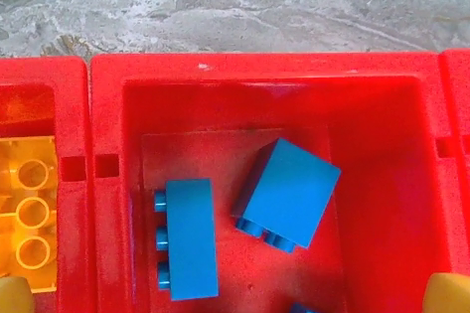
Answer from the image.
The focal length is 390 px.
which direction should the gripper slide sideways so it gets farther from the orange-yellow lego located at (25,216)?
right

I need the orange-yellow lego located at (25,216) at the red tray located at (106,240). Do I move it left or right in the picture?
right

